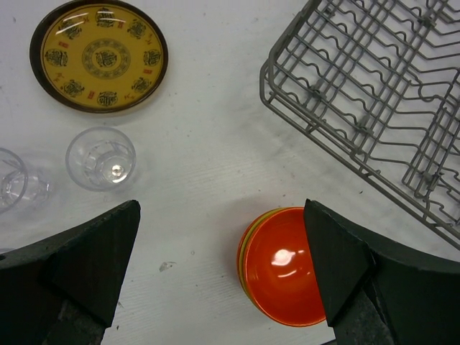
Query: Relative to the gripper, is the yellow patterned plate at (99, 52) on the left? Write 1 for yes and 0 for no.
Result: 1
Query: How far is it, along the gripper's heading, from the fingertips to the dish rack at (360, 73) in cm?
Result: 30.4 centimetres
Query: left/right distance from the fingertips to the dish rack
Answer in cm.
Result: right: 19.7 centimetres
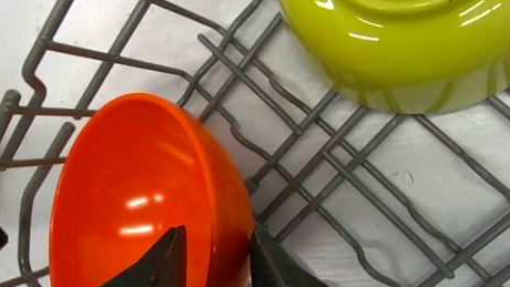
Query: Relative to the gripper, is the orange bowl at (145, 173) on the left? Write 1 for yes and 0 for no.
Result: 1
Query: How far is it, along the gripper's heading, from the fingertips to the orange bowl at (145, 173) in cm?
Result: 4.9 centimetres
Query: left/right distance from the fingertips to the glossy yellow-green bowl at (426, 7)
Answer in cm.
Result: right: 6.0 centimetres
